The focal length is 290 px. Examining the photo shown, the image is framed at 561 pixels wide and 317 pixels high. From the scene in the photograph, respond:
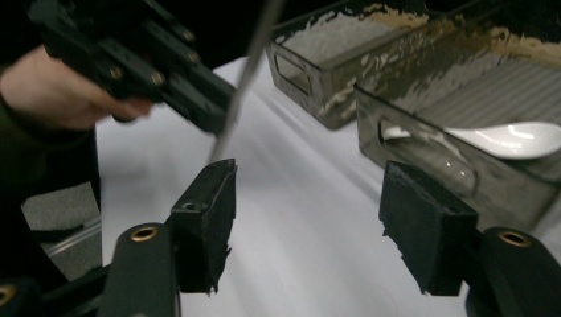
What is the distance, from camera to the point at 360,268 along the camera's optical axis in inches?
8.10

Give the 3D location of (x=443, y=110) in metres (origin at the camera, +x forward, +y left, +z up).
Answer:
(0.307, -0.176, 0.052)

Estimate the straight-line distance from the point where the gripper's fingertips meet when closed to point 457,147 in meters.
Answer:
0.117

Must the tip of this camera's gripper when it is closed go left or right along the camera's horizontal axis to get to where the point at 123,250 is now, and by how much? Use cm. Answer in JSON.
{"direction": "left", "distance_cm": 4.2}

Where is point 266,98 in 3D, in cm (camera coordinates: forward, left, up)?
(40.9, 1.9, 8.5)

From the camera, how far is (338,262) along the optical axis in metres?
0.213

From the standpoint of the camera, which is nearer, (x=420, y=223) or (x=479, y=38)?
(x=420, y=223)

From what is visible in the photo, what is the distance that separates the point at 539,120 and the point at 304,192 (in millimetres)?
227

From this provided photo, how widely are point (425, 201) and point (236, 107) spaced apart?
0.134 meters

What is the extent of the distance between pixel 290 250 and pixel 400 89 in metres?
0.182

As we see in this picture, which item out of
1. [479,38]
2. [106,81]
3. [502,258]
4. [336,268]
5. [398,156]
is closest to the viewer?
[502,258]

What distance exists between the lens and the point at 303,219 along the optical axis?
0.247 m

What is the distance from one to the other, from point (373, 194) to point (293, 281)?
0.100m

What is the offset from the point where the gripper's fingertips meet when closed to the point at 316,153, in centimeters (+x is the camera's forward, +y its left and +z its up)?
(19.1, -3.0, 1.1)

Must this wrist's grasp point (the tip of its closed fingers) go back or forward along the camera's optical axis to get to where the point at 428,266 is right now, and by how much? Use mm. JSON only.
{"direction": "back", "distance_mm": 37}

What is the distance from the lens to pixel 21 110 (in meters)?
0.229

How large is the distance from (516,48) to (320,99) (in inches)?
10.07

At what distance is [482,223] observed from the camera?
189 mm

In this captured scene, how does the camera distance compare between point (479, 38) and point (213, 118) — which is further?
point (479, 38)

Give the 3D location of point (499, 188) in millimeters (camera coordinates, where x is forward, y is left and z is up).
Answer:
(162, -125, -17)

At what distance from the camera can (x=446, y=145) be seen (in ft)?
0.591

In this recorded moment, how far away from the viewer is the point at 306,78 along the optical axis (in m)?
0.314

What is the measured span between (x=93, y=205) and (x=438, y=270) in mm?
1580

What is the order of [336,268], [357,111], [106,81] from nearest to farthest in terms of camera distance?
[106,81], [336,268], [357,111]

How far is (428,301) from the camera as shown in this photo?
0.594ft

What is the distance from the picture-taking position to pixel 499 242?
0.063 m

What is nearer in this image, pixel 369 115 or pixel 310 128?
pixel 369 115
